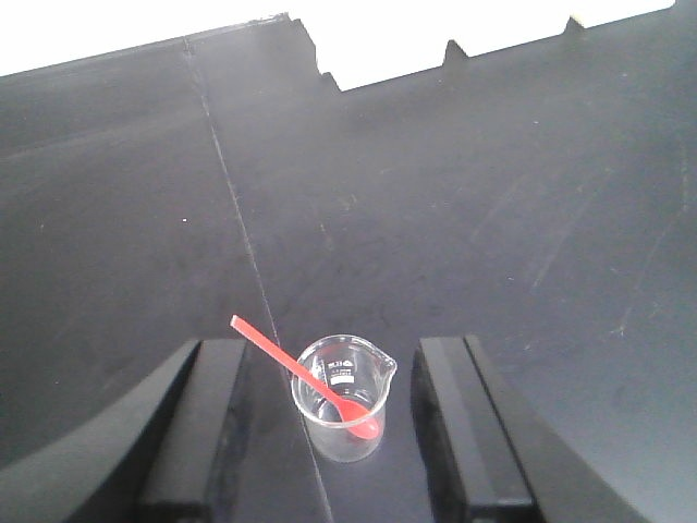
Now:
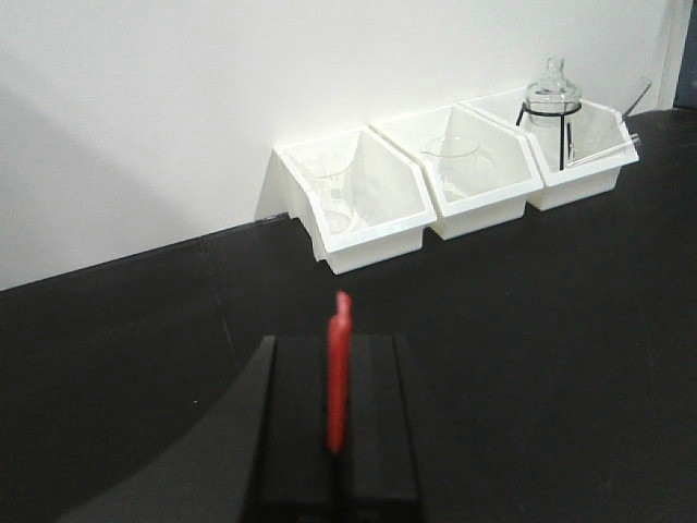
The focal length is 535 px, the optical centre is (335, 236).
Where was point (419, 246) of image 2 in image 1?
[440, 63]
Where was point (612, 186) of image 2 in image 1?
[670, 4]
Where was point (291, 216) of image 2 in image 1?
[291, 17]
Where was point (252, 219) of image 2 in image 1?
[246, 19]
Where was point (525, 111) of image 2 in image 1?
out of view
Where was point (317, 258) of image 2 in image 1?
[321, 71]
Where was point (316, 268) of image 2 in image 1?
[319, 82]
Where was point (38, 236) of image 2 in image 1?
out of view
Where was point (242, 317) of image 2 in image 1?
[234, 133]
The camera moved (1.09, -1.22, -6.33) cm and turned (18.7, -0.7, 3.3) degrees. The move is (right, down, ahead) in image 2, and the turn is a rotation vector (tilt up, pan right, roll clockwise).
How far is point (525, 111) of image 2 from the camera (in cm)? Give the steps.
Match in image 1: out of view, so can't triangulate
Depth ~ 78.5 cm
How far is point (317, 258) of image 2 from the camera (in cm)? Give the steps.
Match in image 1: (321, 71)
Lens distortion: small
With the camera's turn undone = (321, 71) rotated by (-18.7, 0.7, -3.3) degrees = (324, 251)
Shift in x = 324 - 317 = 7 px, too small to triangulate
Depth ~ 73.2 cm
